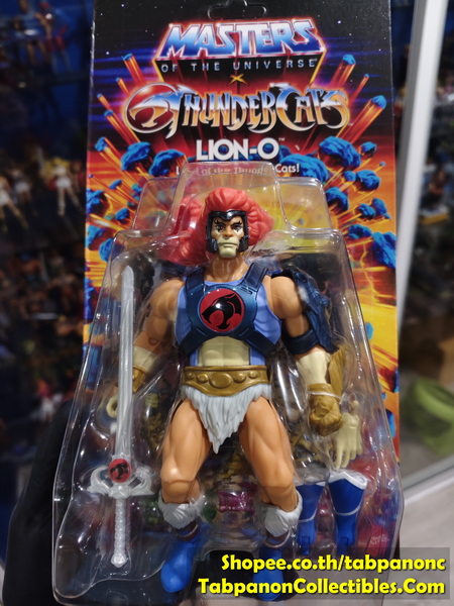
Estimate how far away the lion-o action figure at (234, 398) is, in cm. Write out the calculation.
Edges: (229, 187), (277, 556)
Real size ≈ 14.8 cm
Size in the image = √((277 − 229)² + (556 − 187)²) = 372 px
Focal length ≈ 400 px
Depth = focal length × real size / size in the image = 400 × 14.8 / 372 = 15.9 cm
